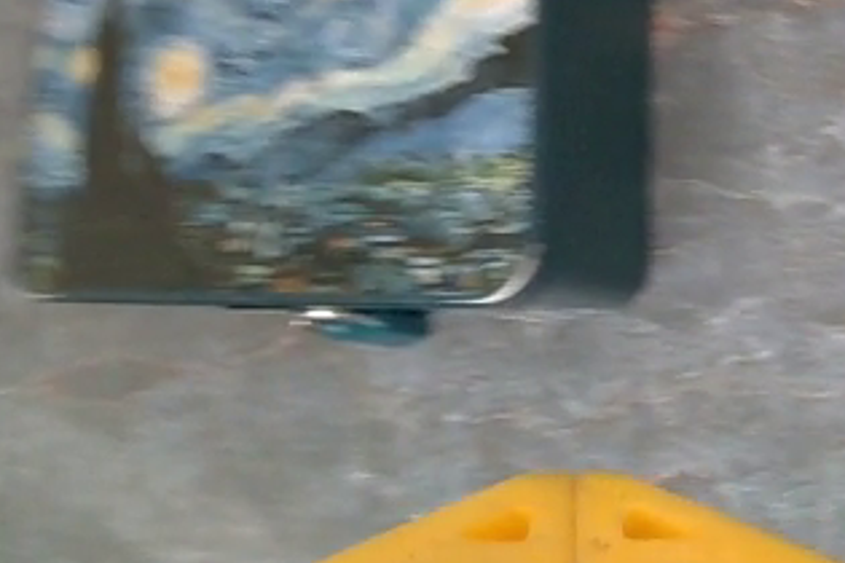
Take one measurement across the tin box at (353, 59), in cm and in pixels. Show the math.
Actual size ≈ 18.4 cm
Edge pixels: (36, 54), (650, 65)
Apparent size = √((650 − 36)² + (65 − 54)²) = 614 px
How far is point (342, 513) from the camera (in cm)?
32.6
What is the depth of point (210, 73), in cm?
28.2
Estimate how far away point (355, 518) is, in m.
0.323
